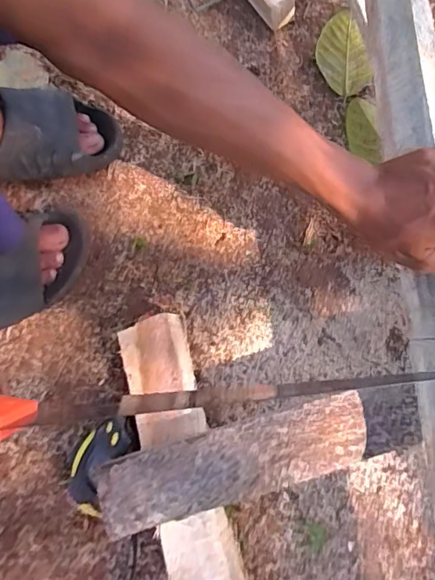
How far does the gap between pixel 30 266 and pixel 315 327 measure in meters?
0.312

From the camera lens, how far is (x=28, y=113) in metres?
0.571

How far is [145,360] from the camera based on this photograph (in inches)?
20.90

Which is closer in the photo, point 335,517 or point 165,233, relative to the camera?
point 335,517

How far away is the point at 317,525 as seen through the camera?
51.9 cm

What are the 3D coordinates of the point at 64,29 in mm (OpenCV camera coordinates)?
(-93, -157, 277)

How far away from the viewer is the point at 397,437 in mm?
446

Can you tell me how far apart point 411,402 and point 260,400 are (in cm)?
16.0

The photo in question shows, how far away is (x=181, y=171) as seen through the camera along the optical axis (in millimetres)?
602

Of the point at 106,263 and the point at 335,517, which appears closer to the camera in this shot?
the point at 335,517

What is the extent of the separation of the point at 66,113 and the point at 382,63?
0.383 meters

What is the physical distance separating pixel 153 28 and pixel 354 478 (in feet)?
1.480

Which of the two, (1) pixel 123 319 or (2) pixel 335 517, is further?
(1) pixel 123 319

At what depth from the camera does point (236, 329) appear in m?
0.558

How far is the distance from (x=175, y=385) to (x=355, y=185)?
0.268m

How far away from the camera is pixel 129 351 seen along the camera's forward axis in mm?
538

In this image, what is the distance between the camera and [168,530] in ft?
1.631

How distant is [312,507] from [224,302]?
0.214m

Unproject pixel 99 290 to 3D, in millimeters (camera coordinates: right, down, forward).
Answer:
(-130, -8, 593)

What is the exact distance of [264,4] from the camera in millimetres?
580

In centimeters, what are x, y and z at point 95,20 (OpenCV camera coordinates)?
(-7.5, -16.3, 27.6)
